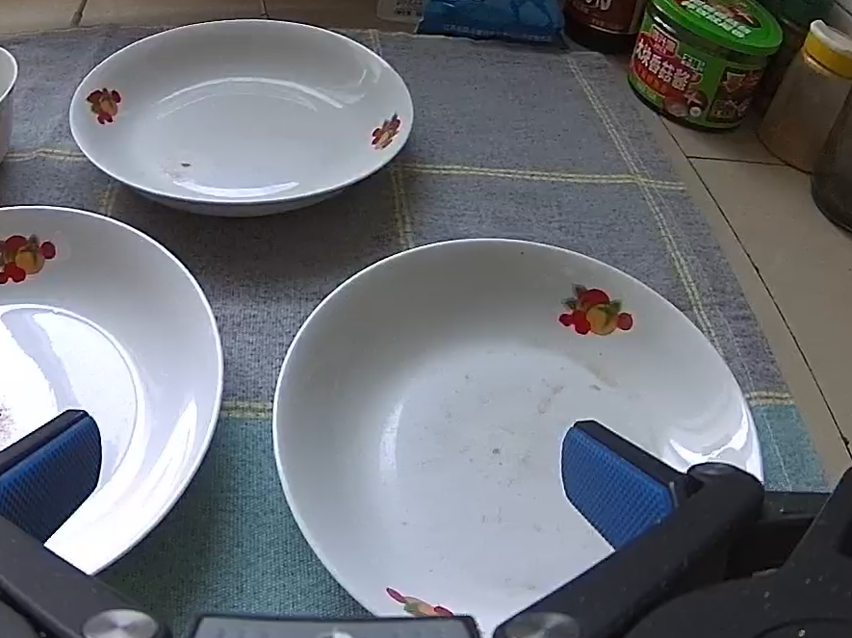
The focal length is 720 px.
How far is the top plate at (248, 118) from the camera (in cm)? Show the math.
Actual span ≈ 17.7 cm
Edges: (70, 117), (412, 117)
Span in pixels = 412 − 70 = 342 px
Distance = focal length × actual span ÷ span in pixels = 720 × 17.7 ÷ 342 = 37.3 cm
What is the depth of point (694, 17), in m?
0.402
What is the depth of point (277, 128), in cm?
39.2
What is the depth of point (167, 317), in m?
0.271
